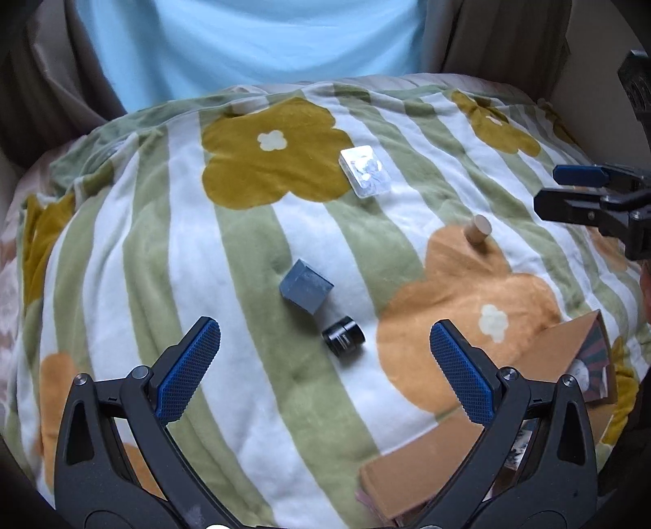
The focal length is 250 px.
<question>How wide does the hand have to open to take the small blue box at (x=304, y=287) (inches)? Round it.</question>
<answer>~2 inches.</answer>
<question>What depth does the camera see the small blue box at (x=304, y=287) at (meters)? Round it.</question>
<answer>~0.25 meters.</answer>
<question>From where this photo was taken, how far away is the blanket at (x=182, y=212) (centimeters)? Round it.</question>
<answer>~30 centimeters.</answer>
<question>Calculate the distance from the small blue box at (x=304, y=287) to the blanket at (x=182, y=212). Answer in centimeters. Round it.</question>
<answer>~20 centimeters.</answer>
